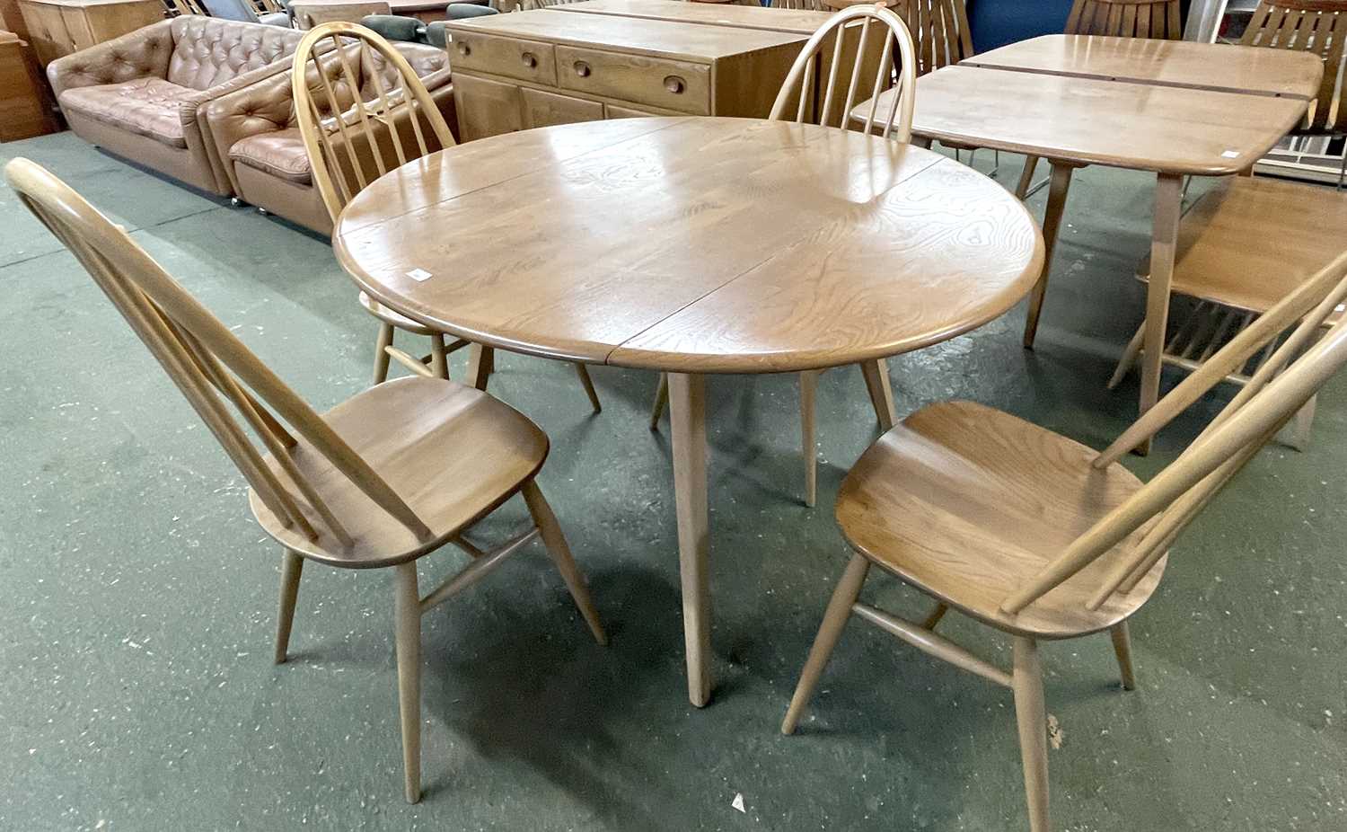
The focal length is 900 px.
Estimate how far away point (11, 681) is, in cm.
161.8
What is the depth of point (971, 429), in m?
1.455
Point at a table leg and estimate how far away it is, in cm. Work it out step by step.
Pixel: (692, 526)
Edges: (684, 375), (700, 707)
Apparent size = √((700 - 684)² + (707 - 375)²) = 332 px
Actual size ≈ 52.7 cm
Distance from the camera = focal length × actual size / apparent size = 900 × 52.7 / 332 = 142.9 cm
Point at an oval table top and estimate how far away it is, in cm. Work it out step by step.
Pixel: (694, 247)
Edges: (333, 236), (1039, 252)
Apparent size = √((1039 - 333)² + (252 - 236)²) = 706 px
Actual size ≈ 105.9 cm
Distance from the camera = focal length × actual size / apparent size = 900 × 105.9 / 706 = 135.0 cm
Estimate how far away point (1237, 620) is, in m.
1.659
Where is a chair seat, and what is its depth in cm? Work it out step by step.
Pixel: (988, 516)
Edges: (856, 464), (1157, 580)
Apparent size = √((1157 - 856)² + (580 - 464)²) = 323 px
Actual size ≈ 46.9 cm
Distance from the camera = focal length × actual size / apparent size = 900 × 46.9 / 323 = 130.7 cm
